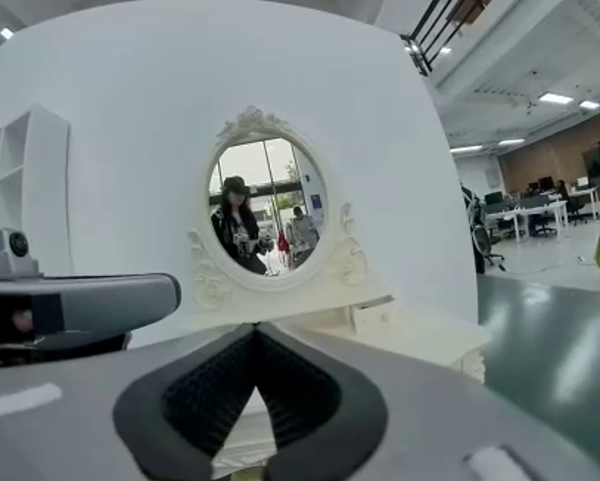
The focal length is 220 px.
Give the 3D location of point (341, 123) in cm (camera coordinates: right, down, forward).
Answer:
(18.3, -47.5, 85.0)

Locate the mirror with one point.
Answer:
(267,205)

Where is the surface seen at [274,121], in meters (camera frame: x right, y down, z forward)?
(-0.085, -0.455, 0.779)

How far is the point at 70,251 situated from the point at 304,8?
1767 millimetres

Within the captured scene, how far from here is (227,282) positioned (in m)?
0.783

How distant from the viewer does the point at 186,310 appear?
76.6cm

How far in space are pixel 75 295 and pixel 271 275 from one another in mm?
772

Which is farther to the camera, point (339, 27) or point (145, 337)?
point (339, 27)

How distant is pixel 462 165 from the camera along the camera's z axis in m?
3.173

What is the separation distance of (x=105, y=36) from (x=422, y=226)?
205.2cm

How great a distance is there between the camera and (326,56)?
0.851 metres

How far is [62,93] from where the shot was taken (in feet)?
2.197

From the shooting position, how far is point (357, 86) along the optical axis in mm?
869

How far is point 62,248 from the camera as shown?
2.226 feet

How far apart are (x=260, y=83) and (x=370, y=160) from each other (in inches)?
22.35

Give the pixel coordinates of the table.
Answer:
(406, 332)

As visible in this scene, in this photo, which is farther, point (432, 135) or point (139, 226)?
point (432, 135)

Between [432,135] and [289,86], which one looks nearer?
[289,86]

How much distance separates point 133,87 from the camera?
0.738 m
